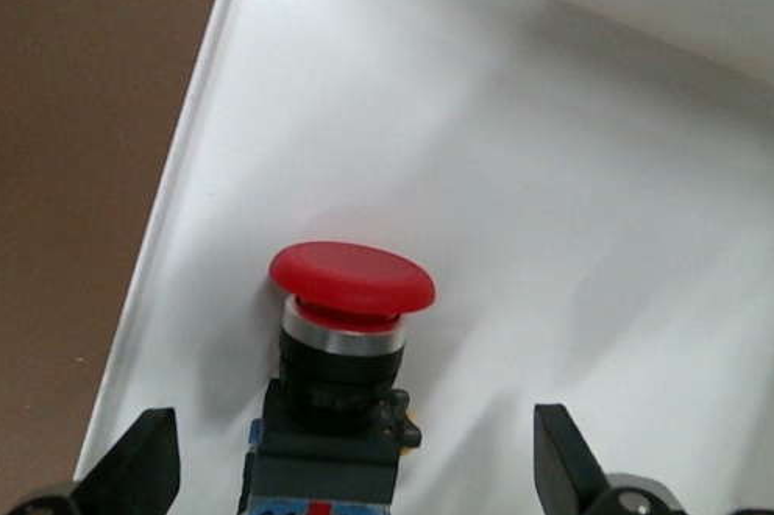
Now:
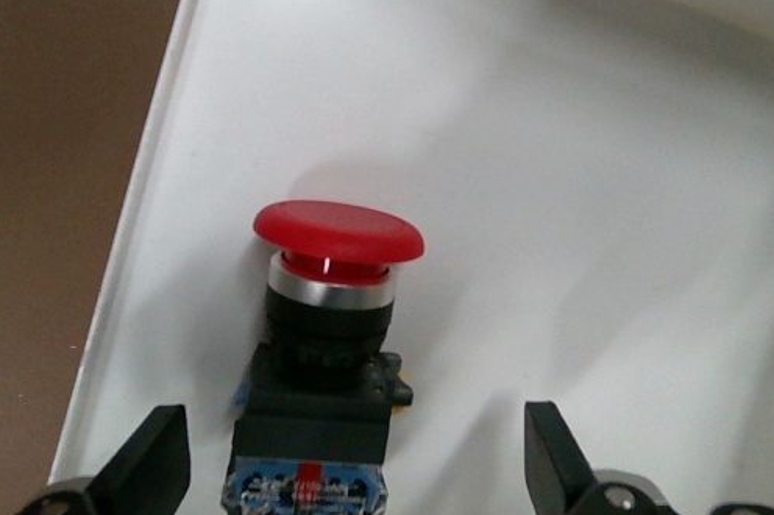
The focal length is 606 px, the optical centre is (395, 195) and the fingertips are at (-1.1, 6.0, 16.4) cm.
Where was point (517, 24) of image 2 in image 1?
[508, 58]
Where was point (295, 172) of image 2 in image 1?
[309, 213]
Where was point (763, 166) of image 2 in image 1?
[764, 189]
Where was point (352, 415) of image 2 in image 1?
[362, 458]
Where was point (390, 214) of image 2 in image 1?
[402, 257]
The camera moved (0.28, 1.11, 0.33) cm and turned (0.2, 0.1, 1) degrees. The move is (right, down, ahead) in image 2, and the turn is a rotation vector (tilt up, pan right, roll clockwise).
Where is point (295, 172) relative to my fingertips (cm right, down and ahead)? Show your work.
Same point in image 1: (309, 213)
Lens distortion: small
Corrected for the turn = (309, 213) rotated by (-0.2, -0.1, -1) degrees = (308, 217)
Shift in y = 217 − 172 = 45 px
Pixels from centre = 217 − 195 = 22 px
Depth = (focal length × move down − pixels from centre × move ahead) ÷ shift = (606 × 1.11 − 22 × 0.33) ÷ 45 = (672.66 − 7.26) ÷ 45 = 665.4 ÷ 45 = 14.8 cm
Right of the camera = (x − centre x) × depth ÷ focal length = (295 − 395) × 14.8 ÷ 606 = -2.4 cm
Down from the camera = (y − centre y) × depth ÷ focal length = (172 − 195) × 14.8 ÷ 606 = -0.6 cm
Offset = (right, down, depth) − fingertips = (-2.4, -0.6, 14.8) − (-1.1, 6.0, 16.4) = (-1.3, -6.6, -1.6) cm
Between the fingers? no
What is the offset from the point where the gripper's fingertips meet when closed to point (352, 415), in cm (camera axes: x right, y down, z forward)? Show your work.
Same point in image 1: (362, 458)
Lens distortion: small
Corrected for the turn = (362, 458) rotated by (-0.2, -0.1, -1) degrees = (366, 461)
Shift in y = 461 − 415 = 46 px
Pixels from centre = 461 − 195 = 266 px
Depth = (focal length × move down − pixels from centre × move ahead) ÷ shift = (606 × 1.11 − 266 × 0.33) ÷ 46 = (672.66 − 87.78) ÷ 46 = 584.88 ÷ 46 = 12.7 cm
Right of the camera = (x − centre x) × depth ÷ focal length = (352 − 395) × 12.7 ÷ 606 = -0.9 cm
Down from the camera = (y − centre y) × depth ÷ focal length = (415 − 195) × 12.7 ÷ 606 = 4.6 cm
Offset = (right, down, depth) − fingertips = (-0.9, 4.6, 12.7) − (-1.1, 6.0, 16.4) = (0.2, -1.4, -3.7) cm
Between the fingers? maybe
